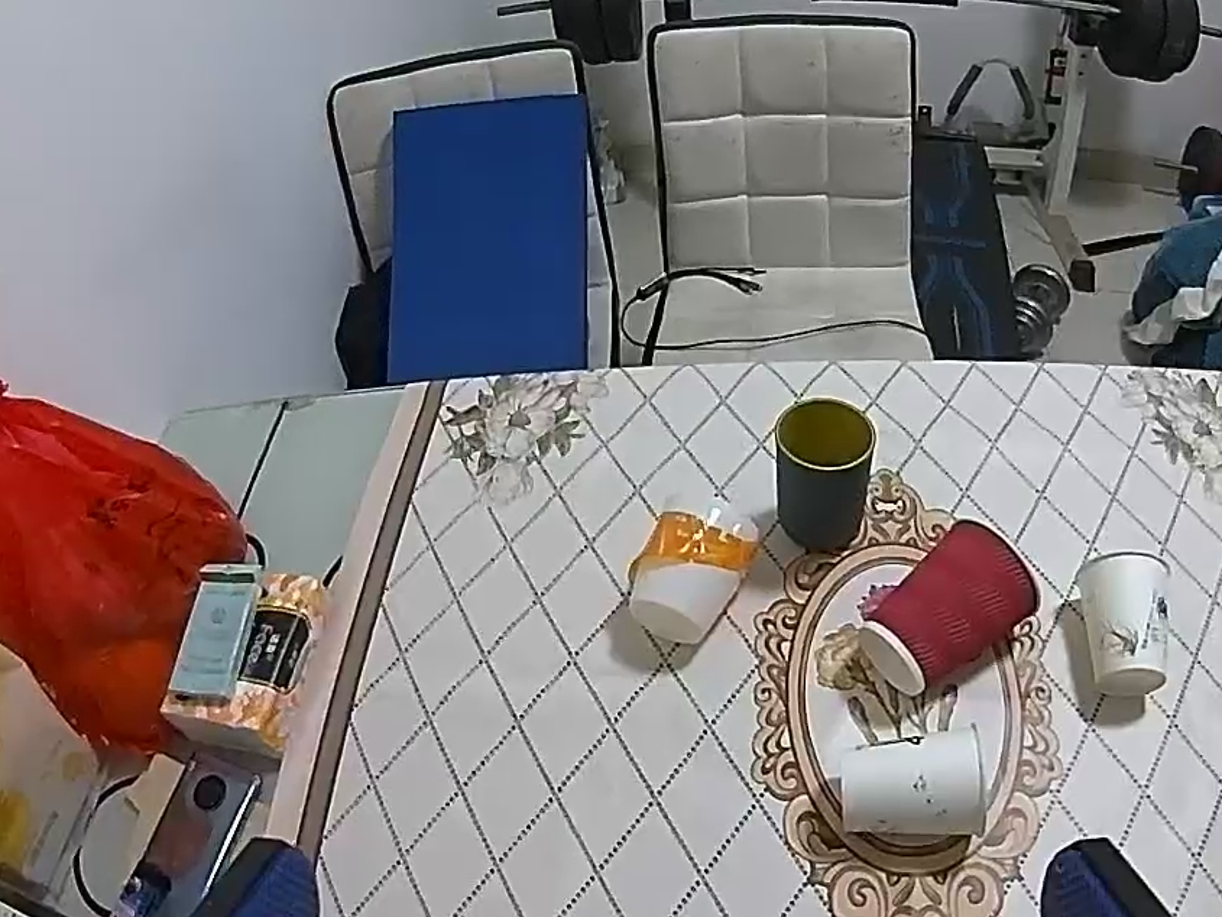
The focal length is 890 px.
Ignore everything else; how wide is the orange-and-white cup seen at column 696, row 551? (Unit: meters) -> I'd estimate 0.071 m.
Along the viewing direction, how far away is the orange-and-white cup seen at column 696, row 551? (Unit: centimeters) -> About 61.7 cm from the camera.
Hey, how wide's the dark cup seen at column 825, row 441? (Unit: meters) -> Probably around 0.064 m.
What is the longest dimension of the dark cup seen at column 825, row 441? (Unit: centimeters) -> Around 11.6 cm, longest side.
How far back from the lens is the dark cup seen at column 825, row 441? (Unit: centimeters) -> 64.3 cm, roughly.
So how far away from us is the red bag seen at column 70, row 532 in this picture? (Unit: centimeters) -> Roughly 56.0 cm from the viewpoint.
